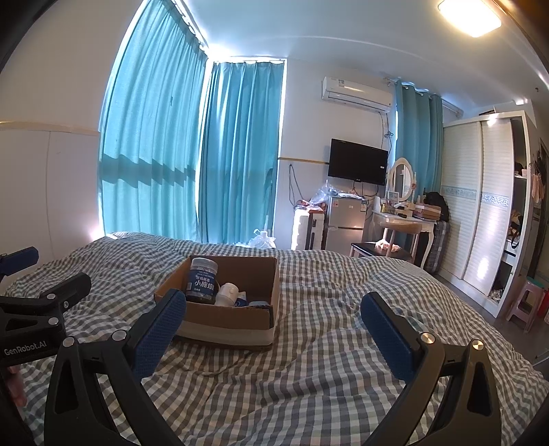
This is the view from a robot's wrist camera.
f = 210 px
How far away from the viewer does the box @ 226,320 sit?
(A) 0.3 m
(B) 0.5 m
A
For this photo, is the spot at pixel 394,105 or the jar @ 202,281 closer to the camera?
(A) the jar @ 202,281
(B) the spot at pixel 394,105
A
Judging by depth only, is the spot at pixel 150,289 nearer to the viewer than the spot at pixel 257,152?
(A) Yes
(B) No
A
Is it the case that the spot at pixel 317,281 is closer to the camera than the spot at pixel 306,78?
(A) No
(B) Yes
B
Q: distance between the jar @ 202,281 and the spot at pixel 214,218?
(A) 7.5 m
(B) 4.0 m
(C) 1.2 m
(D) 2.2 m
D
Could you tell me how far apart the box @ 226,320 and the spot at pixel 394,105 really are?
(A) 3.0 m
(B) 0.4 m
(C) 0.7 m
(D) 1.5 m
A
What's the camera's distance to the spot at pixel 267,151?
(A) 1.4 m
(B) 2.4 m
B
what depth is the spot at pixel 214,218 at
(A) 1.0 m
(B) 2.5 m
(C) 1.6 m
B
